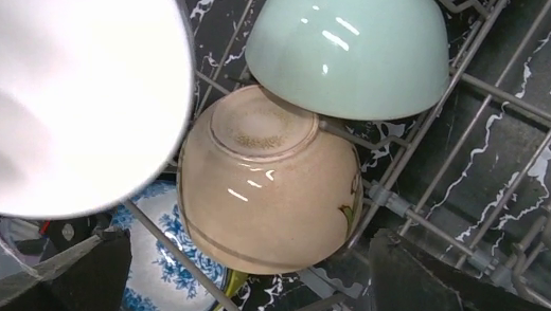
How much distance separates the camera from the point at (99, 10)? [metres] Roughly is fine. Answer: ~0.14m
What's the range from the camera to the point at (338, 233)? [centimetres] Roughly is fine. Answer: ~25cm
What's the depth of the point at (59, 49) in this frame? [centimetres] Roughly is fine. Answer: ~15cm
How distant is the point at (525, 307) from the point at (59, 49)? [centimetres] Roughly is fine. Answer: ~15cm
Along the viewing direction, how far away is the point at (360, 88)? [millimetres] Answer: ~230mm
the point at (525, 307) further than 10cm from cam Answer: No
